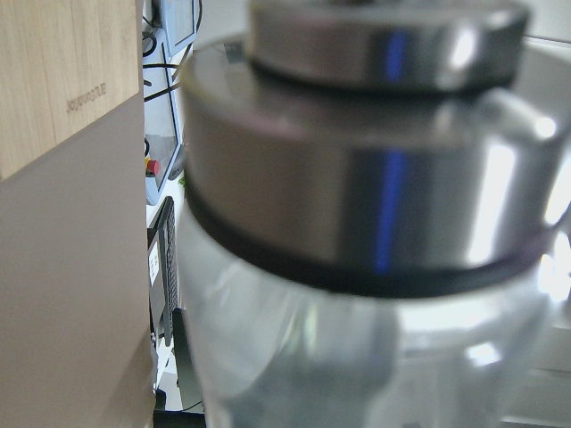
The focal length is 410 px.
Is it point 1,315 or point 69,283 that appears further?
point 69,283

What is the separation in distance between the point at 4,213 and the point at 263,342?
7.90 inches

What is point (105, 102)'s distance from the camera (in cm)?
38.1

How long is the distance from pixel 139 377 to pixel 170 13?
0.677 metres

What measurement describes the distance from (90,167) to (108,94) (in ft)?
0.239

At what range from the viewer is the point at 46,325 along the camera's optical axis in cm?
36.2

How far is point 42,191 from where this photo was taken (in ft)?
1.075

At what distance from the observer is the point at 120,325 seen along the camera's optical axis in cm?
55.7

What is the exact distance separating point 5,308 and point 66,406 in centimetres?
17.8

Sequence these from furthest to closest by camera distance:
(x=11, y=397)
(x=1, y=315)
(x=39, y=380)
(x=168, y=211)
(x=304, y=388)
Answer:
(x=168, y=211)
(x=39, y=380)
(x=11, y=397)
(x=1, y=315)
(x=304, y=388)

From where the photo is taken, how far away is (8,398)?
1.040 ft

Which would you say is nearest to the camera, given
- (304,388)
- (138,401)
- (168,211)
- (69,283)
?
(304,388)

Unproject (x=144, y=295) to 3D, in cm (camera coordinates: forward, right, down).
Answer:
(64.7, -22.3, 13.0)

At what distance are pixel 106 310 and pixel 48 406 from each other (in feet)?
0.429

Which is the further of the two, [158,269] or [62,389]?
[158,269]

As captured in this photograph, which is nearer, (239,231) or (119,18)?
(239,231)

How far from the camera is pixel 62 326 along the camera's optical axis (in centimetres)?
39.2

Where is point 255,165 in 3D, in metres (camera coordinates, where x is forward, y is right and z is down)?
(0.307, -0.023, -0.035)

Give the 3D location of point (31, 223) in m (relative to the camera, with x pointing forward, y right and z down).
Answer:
(0.318, -0.197, 0.008)

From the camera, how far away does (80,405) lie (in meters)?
0.458

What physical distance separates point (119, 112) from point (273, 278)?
28.4 centimetres

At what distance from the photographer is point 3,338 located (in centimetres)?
30.2

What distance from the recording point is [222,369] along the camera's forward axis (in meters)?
0.297
